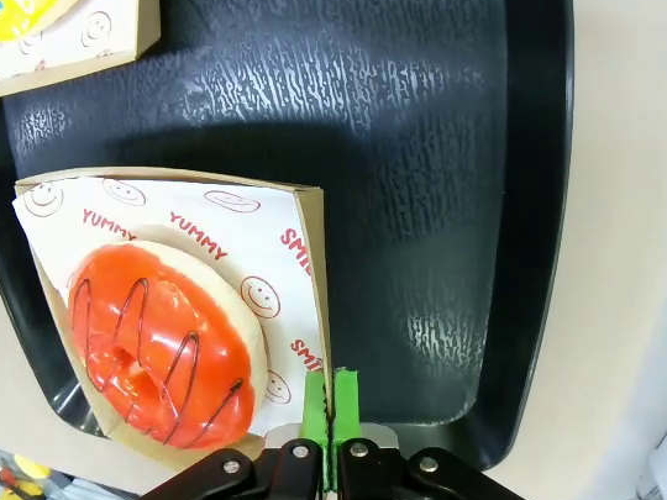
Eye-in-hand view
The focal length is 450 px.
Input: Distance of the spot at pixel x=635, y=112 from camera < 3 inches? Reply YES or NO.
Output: NO.
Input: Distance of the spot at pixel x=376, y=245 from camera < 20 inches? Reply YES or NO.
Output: YES.
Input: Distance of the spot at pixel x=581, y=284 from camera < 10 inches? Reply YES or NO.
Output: YES.
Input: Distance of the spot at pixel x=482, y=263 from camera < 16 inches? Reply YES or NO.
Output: YES.
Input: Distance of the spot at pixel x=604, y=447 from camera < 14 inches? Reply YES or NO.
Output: YES.
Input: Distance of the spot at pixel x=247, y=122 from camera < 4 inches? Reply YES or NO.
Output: NO.
